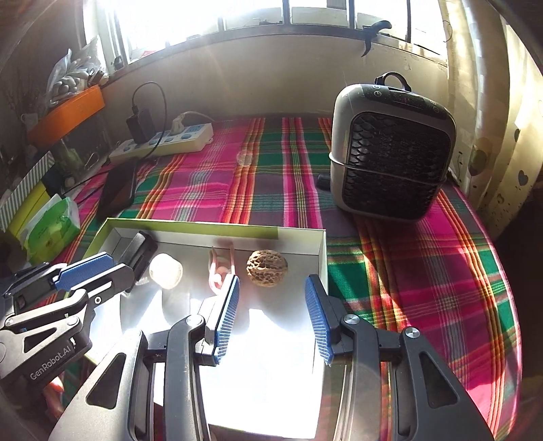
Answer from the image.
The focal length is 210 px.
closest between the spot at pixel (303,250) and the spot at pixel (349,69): spot at pixel (303,250)
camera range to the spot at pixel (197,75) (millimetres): 362
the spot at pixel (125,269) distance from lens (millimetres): 122
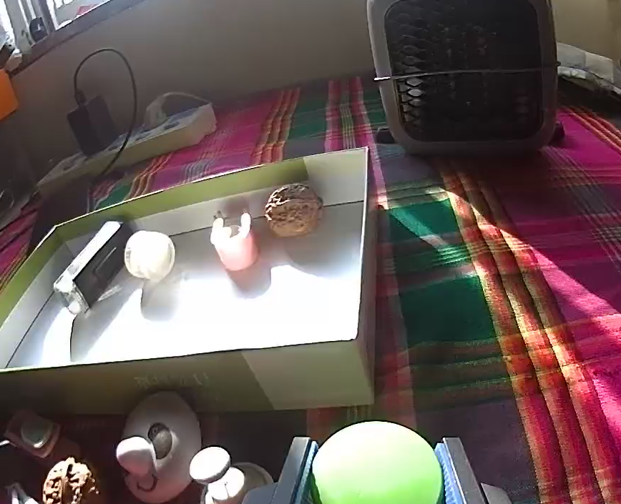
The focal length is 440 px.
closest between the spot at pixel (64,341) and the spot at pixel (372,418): spot at pixel (372,418)
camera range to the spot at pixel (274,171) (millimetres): 261
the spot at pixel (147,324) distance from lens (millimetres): 225
